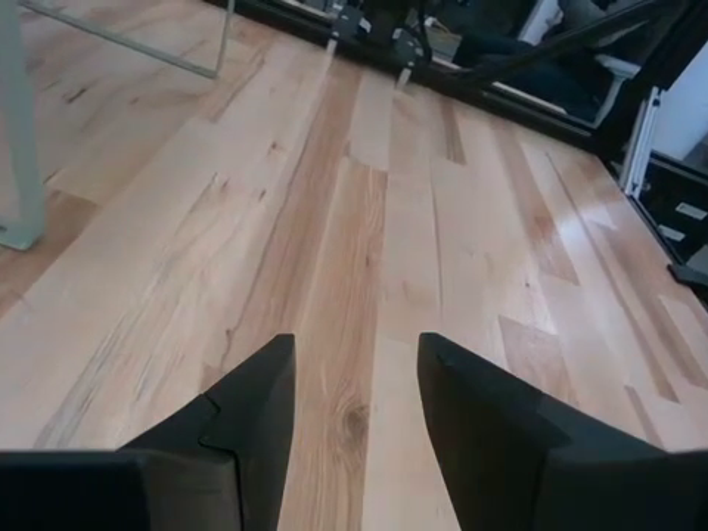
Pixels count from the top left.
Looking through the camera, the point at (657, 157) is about 29.6in away.
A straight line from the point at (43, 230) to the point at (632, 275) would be 19.1in long.
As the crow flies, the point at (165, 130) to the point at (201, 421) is 13.7in.
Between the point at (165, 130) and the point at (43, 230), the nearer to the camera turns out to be the point at (43, 230).
